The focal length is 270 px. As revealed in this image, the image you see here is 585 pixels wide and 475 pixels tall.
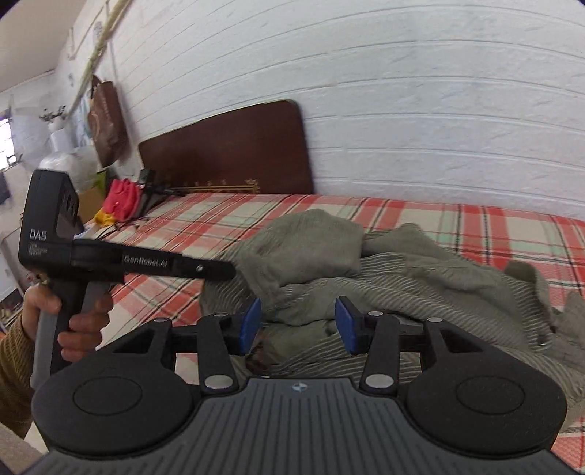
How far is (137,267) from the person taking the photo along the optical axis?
16.2cm

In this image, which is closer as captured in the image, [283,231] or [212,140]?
[283,231]

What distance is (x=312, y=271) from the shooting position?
274 mm

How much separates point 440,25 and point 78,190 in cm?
165.4

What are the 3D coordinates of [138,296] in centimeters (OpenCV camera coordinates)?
(-29.3, 10.5, 42.2)

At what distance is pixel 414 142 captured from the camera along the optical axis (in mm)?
499

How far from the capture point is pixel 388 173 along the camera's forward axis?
0.565 metres

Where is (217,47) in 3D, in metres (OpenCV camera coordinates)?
(-0.229, -0.527, 0.594)

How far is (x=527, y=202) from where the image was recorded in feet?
1.362

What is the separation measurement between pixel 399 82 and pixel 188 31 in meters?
0.642

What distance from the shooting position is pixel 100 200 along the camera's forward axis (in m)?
1.212

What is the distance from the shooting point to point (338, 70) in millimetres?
496

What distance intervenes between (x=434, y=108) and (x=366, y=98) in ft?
0.468

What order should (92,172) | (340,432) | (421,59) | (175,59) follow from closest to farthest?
(340,432) → (421,59) → (175,59) → (92,172)

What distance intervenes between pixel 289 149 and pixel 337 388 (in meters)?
0.645

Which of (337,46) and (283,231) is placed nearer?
(283,231)

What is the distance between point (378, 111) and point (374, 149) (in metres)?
0.087

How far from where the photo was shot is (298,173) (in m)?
0.670

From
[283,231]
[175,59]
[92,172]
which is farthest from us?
[92,172]

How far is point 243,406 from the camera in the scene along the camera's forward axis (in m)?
0.048

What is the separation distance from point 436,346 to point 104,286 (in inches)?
8.99

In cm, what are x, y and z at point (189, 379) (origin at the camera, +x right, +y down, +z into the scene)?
(-12.2, 15.5, 25.3)

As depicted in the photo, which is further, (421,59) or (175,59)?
(175,59)
